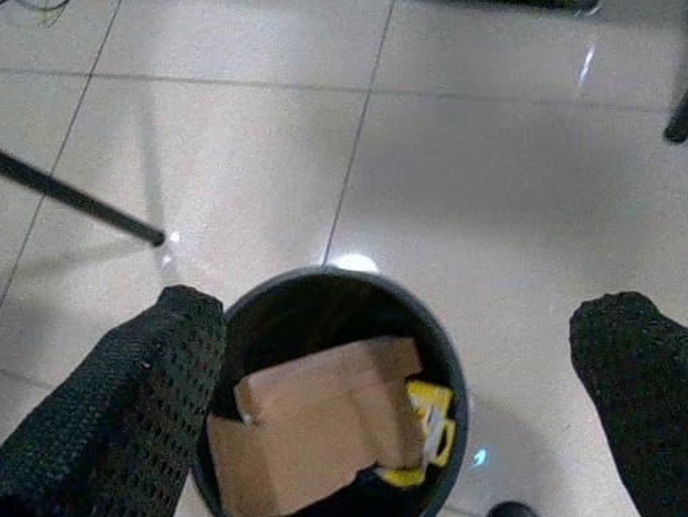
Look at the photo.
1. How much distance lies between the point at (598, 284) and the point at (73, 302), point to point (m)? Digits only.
0.786
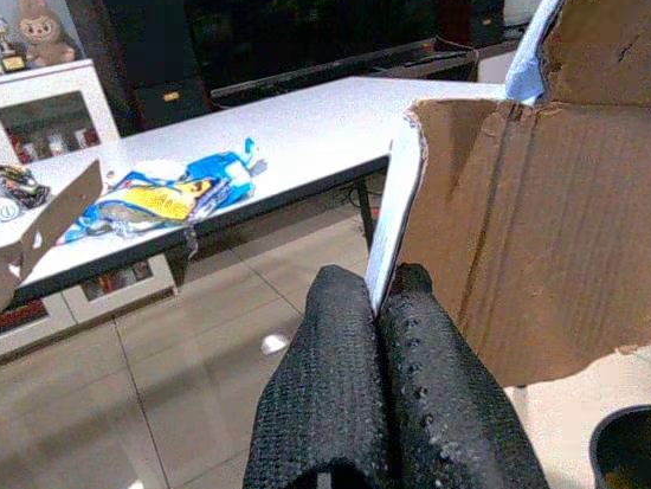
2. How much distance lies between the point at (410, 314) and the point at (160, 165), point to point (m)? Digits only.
0.698
